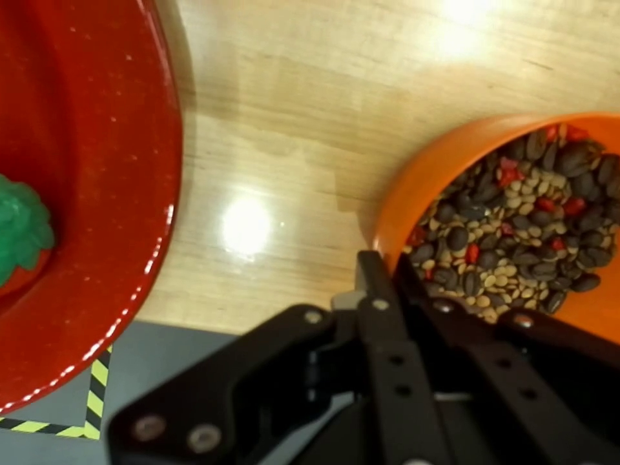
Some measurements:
the red plate at (99, 310) depth (metres): 0.187
pixel (551, 179) depth value (metres): 0.195
pixel (232, 254) distance from viewpoint (metres): 0.206
estimated depth of pixel (487, 221) (metres): 0.203
closest to lens, pixel (338, 185) or pixel (4, 80): pixel (4, 80)
depth reading for pixel (86, 122) (metres): 0.156
